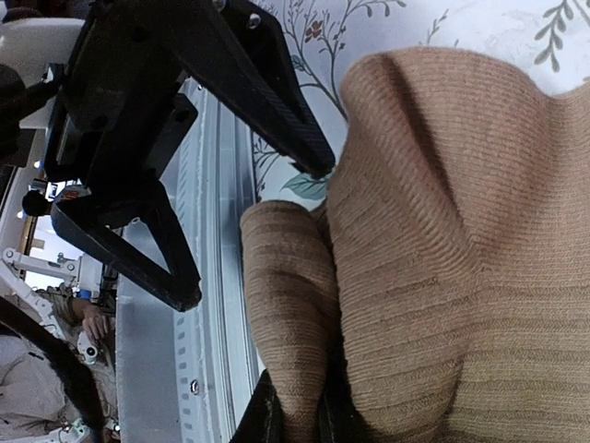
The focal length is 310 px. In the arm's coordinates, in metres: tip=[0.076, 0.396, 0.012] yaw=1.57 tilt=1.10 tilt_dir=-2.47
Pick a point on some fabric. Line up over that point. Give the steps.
Fabric: at (447, 268)
Going straight down, the gripper lands at: (322, 376)
Gap right in the image ~ 0.053 m
Gap up in the image ~ 0.029 m
Image right, in the arm's axes = (cos(yaw), sin(yaw)) = (cos(1.57), sin(1.57)) = (0.001, 1.000)
Image up, in the arm's axes = (-sin(yaw), cos(yaw)) = (-1.000, 0.001)
Move = gap right * image right + gap up * image up = 0.053 * (0.001, 1.000) + 0.029 * (-1.000, 0.001) = (-0.029, 0.053) m
Target = tip + move = (0.076, 0.396) + (-0.029, 0.053) = (0.047, 0.449) m
Distance to move = sqrt((-0.029)**2 + 0.053**2) = 0.060 m
Lined up before moving (within 0.02 m)? 0.060 >= 0.02, so no
